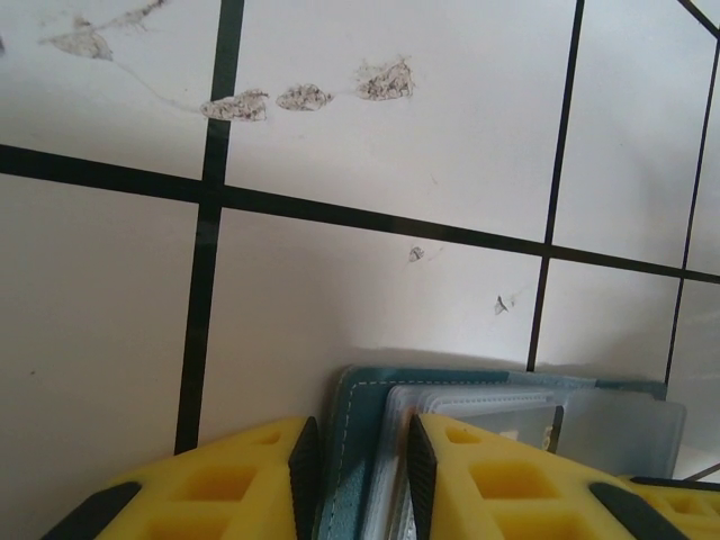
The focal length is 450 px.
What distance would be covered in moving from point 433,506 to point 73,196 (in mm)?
74

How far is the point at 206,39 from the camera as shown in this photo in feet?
0.244

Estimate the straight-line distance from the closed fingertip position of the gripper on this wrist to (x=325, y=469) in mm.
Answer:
11

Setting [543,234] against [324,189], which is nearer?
[324,189]

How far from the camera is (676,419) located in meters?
0.198

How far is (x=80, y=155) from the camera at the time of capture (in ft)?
0.217

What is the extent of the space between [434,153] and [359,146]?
0.021m

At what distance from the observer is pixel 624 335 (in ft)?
0.545

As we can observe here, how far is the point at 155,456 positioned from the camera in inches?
3.03

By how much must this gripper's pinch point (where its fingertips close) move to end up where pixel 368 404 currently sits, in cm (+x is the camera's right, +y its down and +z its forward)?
(0.1, -0.5, 0.3)

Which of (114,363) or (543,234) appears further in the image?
(543,234)

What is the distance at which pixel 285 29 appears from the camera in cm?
8.2

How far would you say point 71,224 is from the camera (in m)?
0.067

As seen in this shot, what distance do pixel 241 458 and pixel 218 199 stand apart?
0.143ft

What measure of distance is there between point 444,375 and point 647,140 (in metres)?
0.121

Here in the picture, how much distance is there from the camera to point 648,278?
17.2 cm

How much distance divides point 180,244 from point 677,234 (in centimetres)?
19.5

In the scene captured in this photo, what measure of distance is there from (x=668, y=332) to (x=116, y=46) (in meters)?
0.216

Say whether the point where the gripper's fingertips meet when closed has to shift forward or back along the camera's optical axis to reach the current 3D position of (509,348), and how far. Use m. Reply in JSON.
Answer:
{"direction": "forward", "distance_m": 0.035}

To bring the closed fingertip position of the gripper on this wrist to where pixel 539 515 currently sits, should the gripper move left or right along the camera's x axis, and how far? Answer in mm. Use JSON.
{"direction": "right", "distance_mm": 22}

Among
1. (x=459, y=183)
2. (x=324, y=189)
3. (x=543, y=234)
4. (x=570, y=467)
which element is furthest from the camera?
(x=543, y=234)

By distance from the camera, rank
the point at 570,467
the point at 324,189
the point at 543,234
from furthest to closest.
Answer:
the point at 543,234 → the point at 324,189 → the point at 570,467

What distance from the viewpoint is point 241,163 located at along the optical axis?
0.262 ft

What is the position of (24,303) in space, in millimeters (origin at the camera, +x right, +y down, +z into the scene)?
(-49, 4, 64)

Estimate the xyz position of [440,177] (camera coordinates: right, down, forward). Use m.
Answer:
(0.020, -0.023, 0.107)

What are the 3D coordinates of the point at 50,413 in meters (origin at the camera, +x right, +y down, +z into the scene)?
(-0.047, 0.022, 0.068)
